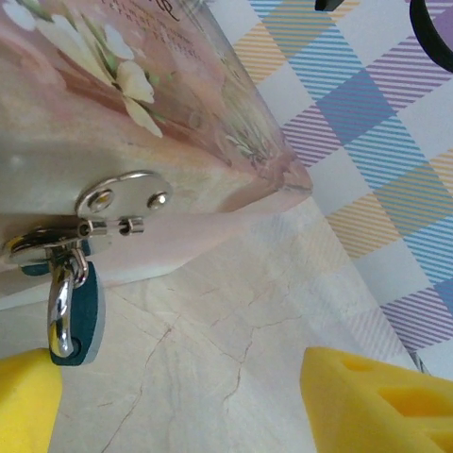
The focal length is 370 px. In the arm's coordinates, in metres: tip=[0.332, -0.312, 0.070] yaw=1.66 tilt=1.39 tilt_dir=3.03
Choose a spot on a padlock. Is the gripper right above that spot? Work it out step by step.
Padlock: at (76, 316)
Spot straight below the gripper: (62, 422)
Error right in the image ≈ -0.029 m (measured in the arm's xy plane; from this camera angle, the point appears right of the landing spot)
Error up in the image ≈ 0.005 m
Image right, in the arm's axes = (cos(yaw), sin(yaw)) = (cos(1.66), sin(1.66)) = (-0.089, 0.996)
Image up, in the arm's axes = (-sin(yaw), cos(yaw)) = (-0.996, -0.089)
Move = error right × image right + error up × image up = -0.029 × (-0.089, 0.996) + 0.005 × (-0.996, -0.089) = (-0.002, -0.029) m
Target = tip + move = (0.332, -0.312) + (-0.002, -0.029) = (0.330, -0.341) m
Distance to move = √((-0.002)² + (-0.029)²) = 0.029 m
Lined up (within 0.02 m)? 0.029 ≥ 0.02, so no
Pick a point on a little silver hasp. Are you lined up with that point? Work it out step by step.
Little silver hasp: at (122, 200)
Spot straight below the gripper: (62, 422)
Error right in the image ≈ -0.041 m (measured in the arm's xy plane; from this camera angle, the point appears right of the landing spot)
Error up in the image ≈ 0.009 m
Image right, in the arm's axes = (cos(yaw), sin(yaw)) = (cos(1.66), sin(1.66)) = (-0.089, 0.996)
Image up, in the arm's axes = (-sin(yaw), cos(yaw)) = (-0.996, -0.089)
Move = error right × image right + error up × image up = -0.041 × (-0.089, 0.996) + 0.009 × (-0.996, -0.089) = (-0.005, -0.042) m
Target = tip + move = (0.332, -0.312) + (-0.005, -0.042) = (0.327, -0.354) m
Distance to move = √((-0.005)² + (-0.042)²) = 0.042 m
Lined up (within 0.02 m)? 0.042 ≥ 0.02, so no
